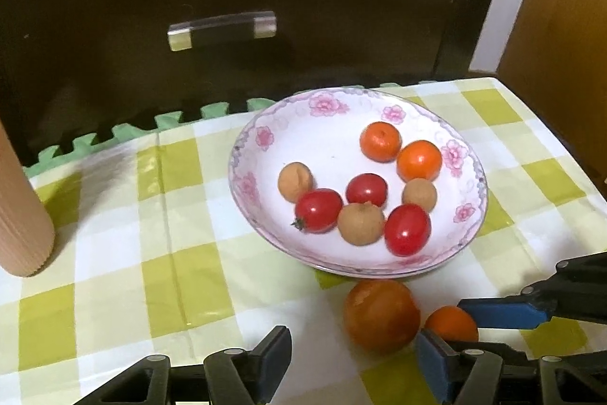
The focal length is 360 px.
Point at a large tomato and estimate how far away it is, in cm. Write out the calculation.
Pixel: (381, 315)
Edges: (343, 317), (420, 317)
Size in the image = 420 - 343 = 77 px
True size ≈ 4.3 cm
Depth = focal length · true size / size in the image = 360 · 4.3 / 77 = 20.1 cm
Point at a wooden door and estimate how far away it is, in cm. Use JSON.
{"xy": [595, 26], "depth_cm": 53.2}
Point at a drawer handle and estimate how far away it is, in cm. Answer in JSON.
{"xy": [221, 28], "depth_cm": 23.4}
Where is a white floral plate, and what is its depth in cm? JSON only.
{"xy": [247, 145], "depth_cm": 24.2}
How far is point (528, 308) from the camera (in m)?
0.174
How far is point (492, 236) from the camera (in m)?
0.268
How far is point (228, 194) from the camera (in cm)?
25.4
